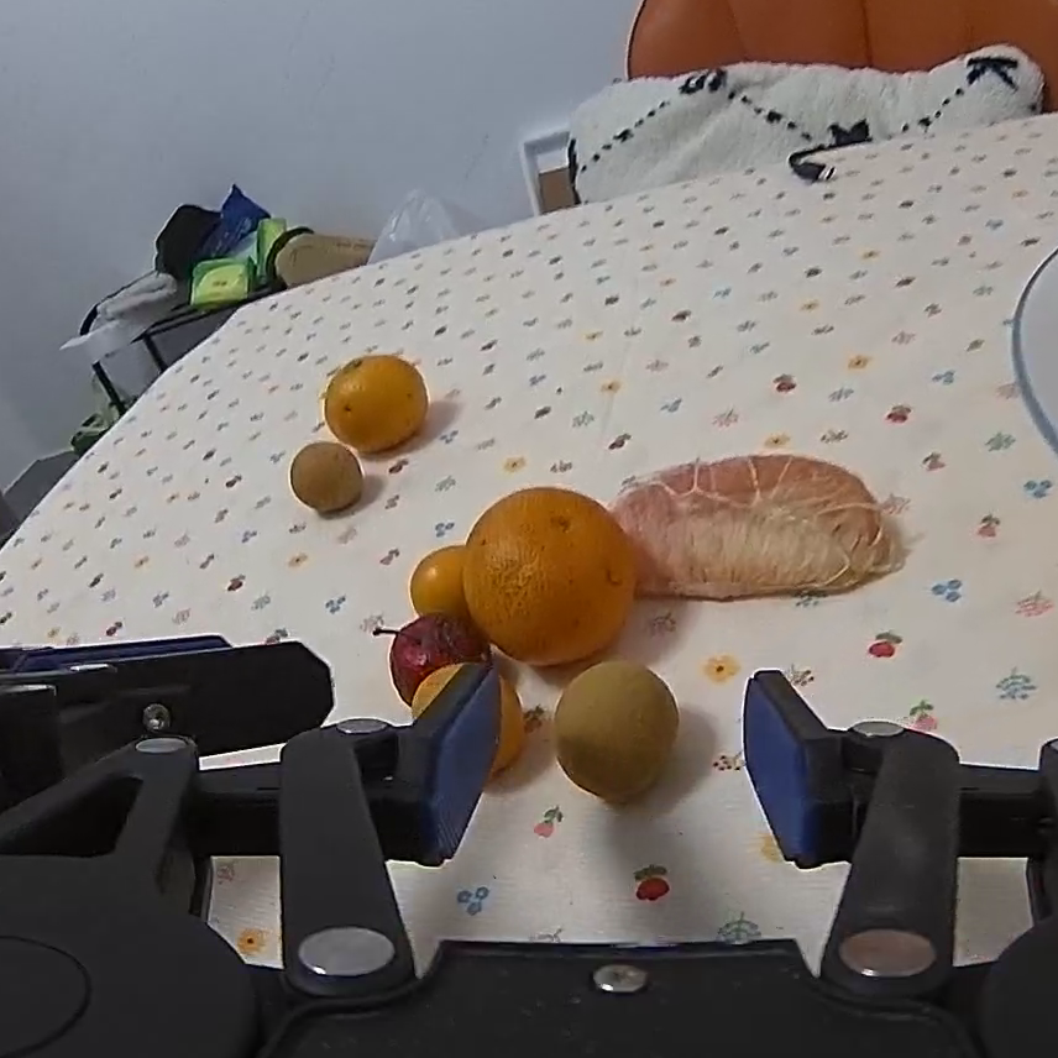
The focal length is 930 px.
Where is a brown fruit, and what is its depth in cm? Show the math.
Position in the image: (616, 728)
Endpoints: (584, 792), (646, 668)
Size in the image = √((646 - 584)² + (792 - 668)²) = 139 px
Actual size ≈ 2.7 cm
Depth = focal length × actual size / size in the image = 930 × 2.7 / 139 = 18.1 cm
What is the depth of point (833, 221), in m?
0.379
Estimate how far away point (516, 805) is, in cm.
18.1
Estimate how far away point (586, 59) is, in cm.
153.5
